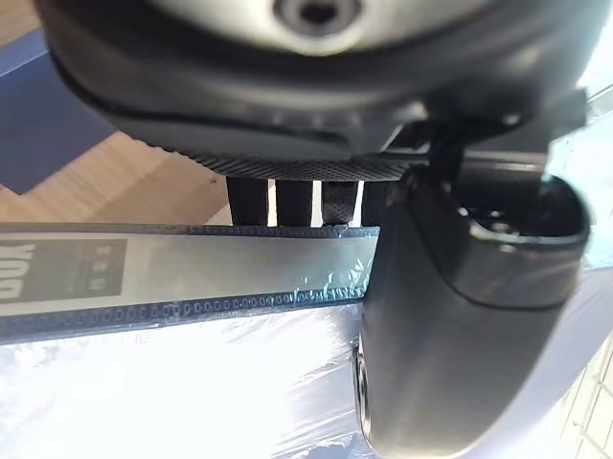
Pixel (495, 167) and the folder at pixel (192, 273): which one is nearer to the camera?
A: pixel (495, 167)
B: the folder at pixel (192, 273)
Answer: A
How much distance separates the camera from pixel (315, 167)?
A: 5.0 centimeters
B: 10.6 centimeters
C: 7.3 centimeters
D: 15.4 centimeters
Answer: C
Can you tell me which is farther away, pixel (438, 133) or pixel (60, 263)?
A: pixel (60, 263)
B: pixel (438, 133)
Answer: A
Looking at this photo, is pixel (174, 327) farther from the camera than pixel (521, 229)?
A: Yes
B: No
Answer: A
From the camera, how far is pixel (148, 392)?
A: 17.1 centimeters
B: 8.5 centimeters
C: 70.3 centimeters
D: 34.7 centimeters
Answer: B
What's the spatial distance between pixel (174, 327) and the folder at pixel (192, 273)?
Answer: 1.9 centimeters
